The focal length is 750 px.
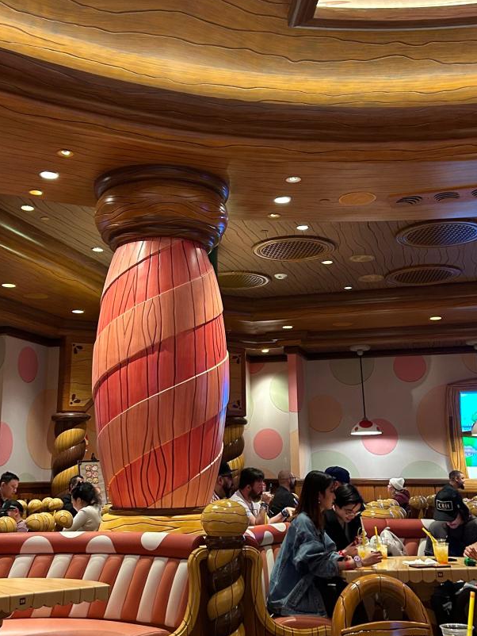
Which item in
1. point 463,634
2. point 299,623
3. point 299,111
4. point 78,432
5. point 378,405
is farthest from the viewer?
point 378,405

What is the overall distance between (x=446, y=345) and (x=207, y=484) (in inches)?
325

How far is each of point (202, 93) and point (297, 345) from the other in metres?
7.52

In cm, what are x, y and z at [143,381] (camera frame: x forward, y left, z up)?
(503, 63, -42)

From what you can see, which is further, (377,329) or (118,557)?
(377,329)

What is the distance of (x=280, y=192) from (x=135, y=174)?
50.3 inches

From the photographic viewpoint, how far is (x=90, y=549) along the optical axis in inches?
172

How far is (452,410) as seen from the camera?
12353 mm

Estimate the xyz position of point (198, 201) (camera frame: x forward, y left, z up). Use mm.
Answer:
(5466, 293, 855)

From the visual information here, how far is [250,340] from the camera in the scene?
11.8 m

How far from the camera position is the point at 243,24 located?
5004 mm

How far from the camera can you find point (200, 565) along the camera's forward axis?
389 cm

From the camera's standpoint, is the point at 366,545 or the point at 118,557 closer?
the point at 118,557

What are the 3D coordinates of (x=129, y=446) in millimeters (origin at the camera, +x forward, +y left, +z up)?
(5050, 728, -851)

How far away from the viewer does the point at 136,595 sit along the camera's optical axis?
164 inches

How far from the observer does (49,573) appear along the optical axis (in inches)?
169

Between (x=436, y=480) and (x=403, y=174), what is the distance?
7.69 metres

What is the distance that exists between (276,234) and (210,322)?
2.98m

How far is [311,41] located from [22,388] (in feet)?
23.4

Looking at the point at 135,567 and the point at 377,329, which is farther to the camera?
the point at 377,329

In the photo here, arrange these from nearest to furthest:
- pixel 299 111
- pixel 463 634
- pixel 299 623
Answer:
pixel 463 634 < pixel 299 623 < pixel 299 111

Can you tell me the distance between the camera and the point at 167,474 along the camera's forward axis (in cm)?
501

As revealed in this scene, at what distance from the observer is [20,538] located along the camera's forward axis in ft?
14.3
